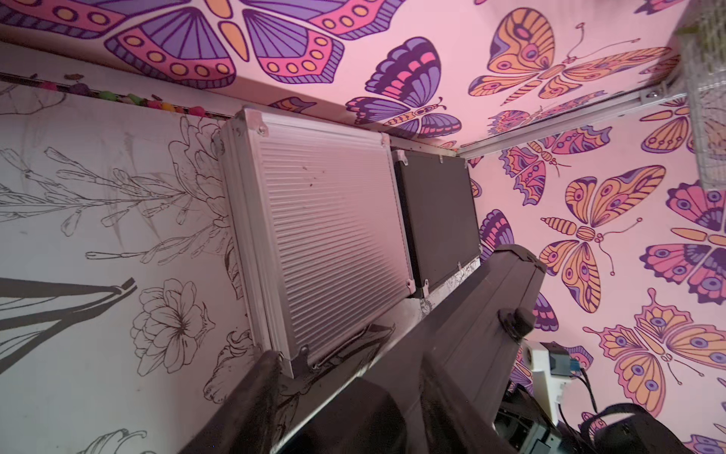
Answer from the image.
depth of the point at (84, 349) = 6.5 in
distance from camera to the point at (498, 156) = 28.6 in
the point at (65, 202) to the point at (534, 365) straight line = 20.2 in
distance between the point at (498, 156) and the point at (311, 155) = 26.8 in
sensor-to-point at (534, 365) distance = 13.7 in
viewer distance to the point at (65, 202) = 6.6 in
